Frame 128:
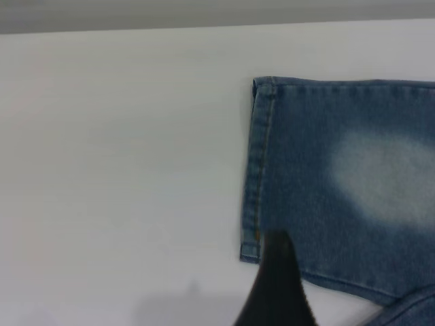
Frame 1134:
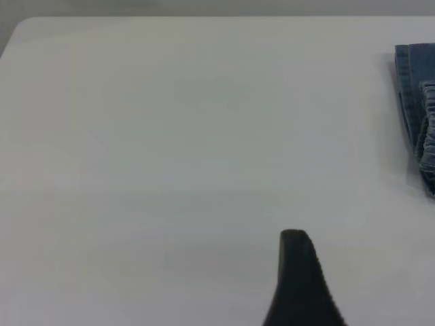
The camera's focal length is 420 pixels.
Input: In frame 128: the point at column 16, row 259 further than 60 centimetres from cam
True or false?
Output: False.
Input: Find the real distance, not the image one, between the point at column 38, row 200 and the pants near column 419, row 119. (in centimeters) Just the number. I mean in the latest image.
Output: 48.5
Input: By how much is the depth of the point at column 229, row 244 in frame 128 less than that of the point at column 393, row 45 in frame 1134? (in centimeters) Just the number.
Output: 27.9
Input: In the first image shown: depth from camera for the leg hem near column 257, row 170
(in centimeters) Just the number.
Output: 41.0
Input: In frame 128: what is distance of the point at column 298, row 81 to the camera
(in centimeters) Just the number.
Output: 44.1
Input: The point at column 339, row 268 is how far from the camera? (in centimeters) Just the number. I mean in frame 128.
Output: 37.2
